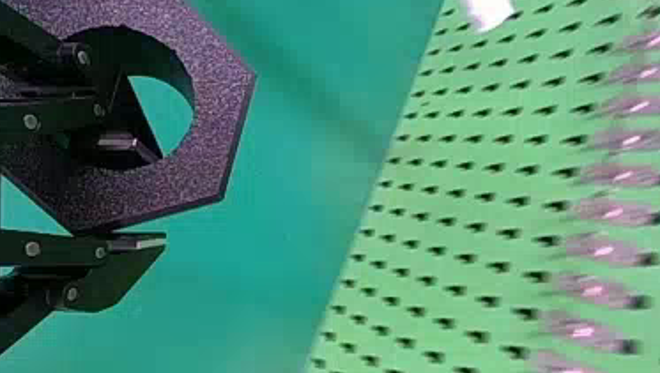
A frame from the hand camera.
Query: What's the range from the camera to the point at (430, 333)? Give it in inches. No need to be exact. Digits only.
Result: 22
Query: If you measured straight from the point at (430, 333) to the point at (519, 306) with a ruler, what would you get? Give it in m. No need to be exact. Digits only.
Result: 0.13
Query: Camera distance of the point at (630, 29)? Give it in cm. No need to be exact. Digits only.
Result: 55
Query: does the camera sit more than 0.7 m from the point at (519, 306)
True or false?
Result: false
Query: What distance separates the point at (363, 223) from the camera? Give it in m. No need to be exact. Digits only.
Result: 0.74
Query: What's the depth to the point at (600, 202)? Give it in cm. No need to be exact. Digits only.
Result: 48
